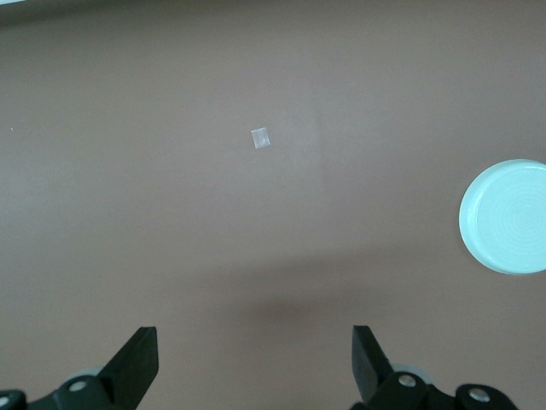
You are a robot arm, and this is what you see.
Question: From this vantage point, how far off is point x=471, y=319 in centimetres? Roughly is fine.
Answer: Point x=471, y=319 has a depth from the camera of 53 centimeters.

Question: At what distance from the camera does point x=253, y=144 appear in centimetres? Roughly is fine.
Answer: The distance from the camera to point x=253, y=144 is 53 centimeters.

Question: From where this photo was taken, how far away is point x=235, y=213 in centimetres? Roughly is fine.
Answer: The distance from the camera to point x=235, y=213 is 54 centimeters.

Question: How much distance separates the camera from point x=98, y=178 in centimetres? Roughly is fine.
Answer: By my estimate, point x=98, y=178 is 55 centimeters from the camera.

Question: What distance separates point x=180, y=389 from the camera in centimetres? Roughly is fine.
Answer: Point x=180, y=389 sits 56 centimeters from the camera.

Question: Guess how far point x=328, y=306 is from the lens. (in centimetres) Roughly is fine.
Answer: Measured from the camera, point x=328, y=306 is 54 centimeters away.

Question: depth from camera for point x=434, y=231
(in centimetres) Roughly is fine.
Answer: Looking through the camera, point x=434, y=231 is about 52 centimeters away.

